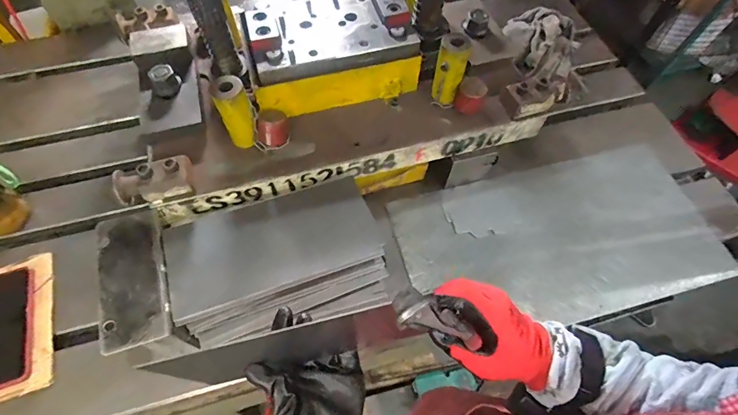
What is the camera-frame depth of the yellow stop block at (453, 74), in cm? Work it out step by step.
Edge pixels: (459, 33), (441, 106)
Real size across the line of sight ~ 10.6 cm
Size in the image = sqrt((459 - 441)**2 + (106 - 33)**2) = 75 px
Focal length ~ 390 px
Depth = focal length * real size / size in the image = 390 * 10.6 / 75 = 55.1 cm
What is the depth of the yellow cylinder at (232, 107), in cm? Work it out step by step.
Edge pixels: (221, 76), (249, 148)
Real size across the line of sight ~ 10.1 cm
Size in the image = sqrt((249 - 221)**2 + (148 - 76)**2) = 77 px
Depth = focal length * real size / size in the image = 390 * 10.1 / 77 = 51.2 cm
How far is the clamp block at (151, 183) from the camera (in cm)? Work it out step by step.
Edge pixels: (112, 190), (192, 173)
Real size across the line of sight ~ 10.3 cm
Size in the image = sqrt((192 - 112)**2 + (190 - 173)**2) = 82 px
Depth = focal length * real size / size in the image = 390 * 10.3 / 82 = 49.0 cm
